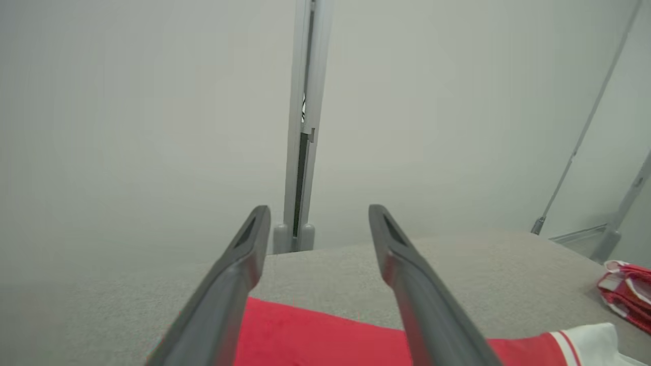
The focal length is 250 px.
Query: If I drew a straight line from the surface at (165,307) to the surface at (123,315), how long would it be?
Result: They're about 38 mm apart.
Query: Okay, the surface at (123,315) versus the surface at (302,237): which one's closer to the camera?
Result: The surface at (123,315) is nearer.
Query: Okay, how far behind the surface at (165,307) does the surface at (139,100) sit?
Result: Depth difference is 208 mm.
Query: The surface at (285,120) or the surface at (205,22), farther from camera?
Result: The surface at (285,120) is deeper.
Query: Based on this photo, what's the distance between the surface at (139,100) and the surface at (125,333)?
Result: approx 434 mm
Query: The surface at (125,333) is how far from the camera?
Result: Roughly 223 mm.
